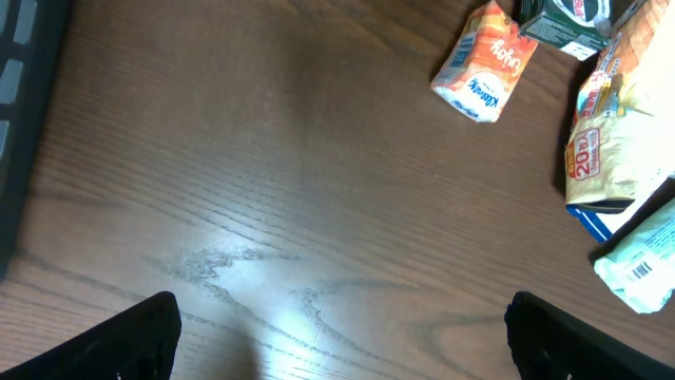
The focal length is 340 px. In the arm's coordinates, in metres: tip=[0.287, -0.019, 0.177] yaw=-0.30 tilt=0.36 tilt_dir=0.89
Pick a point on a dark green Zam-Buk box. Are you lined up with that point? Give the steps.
Dark green Zam-Buk box: pixel (563, 22)
Going straight down, the gripper lands at: (306, 204)
Offset right in the image ≈ 0.177 m
Offset up in the image ≈ 0.134 m
Image right, in the arm's axes = (cos(yaw), sin(yaw)) = (cos(-0.30), sin(-0.30)) = (0.955, -0.296)
Image up, in the arm's axes = (-sin(yaw), cos(yaw)) = (0.296, 0.955)
Move = offset right * image right + offset up * image up = 0.177 * (0.955, -0.296) + 0.134 * (0.296, 0.955) = (0.209, 0.076) m
New position = tip + move = (0.287, -0.019) + (0.209, 0.076) = (0.496, 0.057) m
Length of the move = sqrt(0.209^2 + 0.076^2) = 0.222 m
Lined up (within 0.02 m)? 0.222 >= 0.02, so no
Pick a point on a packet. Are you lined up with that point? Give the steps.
Packet: pixel (477, 78)
Going straight down, the gripper lands at: (306, 204)
Offset right in the image ≈ 0.120 m
Offset up in the image ≈ 0.097 m
Image right, in the arm's axes = (cos(yaw), sin(yaw)) = (cos(-0.30), sin(-0.30)) = (0.955, -0.296)
Image up, in the arm's axes = (-sin(yaw), cos(yaw)) = (0.296, 0.955)
Move = offset right * image right + offset up * image up = 0.120 * (0.955, -0.296) + 0.097 * (0.296, 0.955) = (0.143, 0.057) m
New position = tip + move = (0.287, -0.019) + (0.143, 0.057) = (0.430, 0.038) m
Length of the move = sqrt(0.143^2 + 0.057^2) = 0.154 m
Lined up (within 0.02 m)? 0.154 >= 0.02, so no
